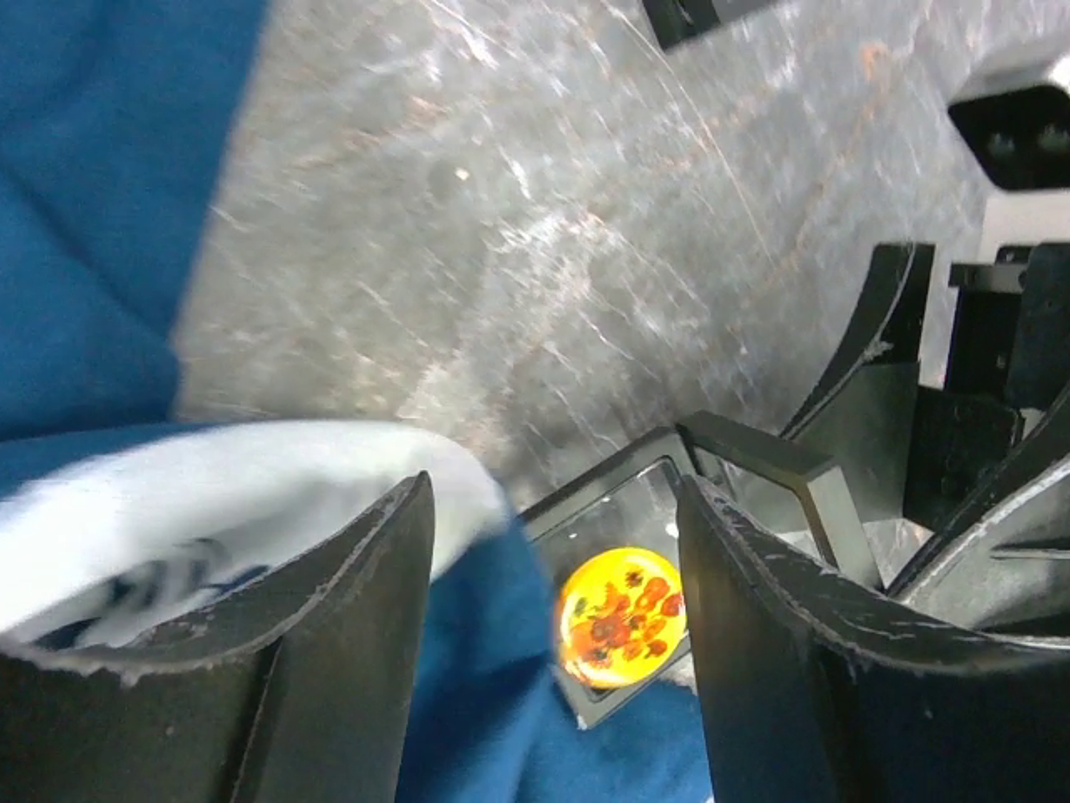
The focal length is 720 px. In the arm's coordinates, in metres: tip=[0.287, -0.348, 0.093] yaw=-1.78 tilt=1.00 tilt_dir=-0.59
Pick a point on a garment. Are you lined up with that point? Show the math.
Garment: pixel (39, 112)
Going straight down, the gripper lands at: (495, 482)
Error right in the image ≈ -0.095 m
Error up in the image ≈ 0.087 m
Image right, in the arm's axes = (cos(yaw), sin(yaw)) = (cos(-1.78), sin(-1.78)) = (-0.208, -0.978)
Image up, in the arm's axes = (-sin(yaw), cos(yaw)) = (0.978, -0.208)
Move = error right * image right + error up * image up = -0.095 * (-0.208, -0.978) + 0.087 * (0.978, -0.208) = (0.105, 0.075) m
New position = tip + move = (0.287, -0.348) + (0.105, 0.075) = (0.392, -0.273) m
Length of the move = sqrt(0.105^2 + 0.075^2) = 0.129 m
Lined up (within 0.02 m)? 0.129 >= 0.02, so no
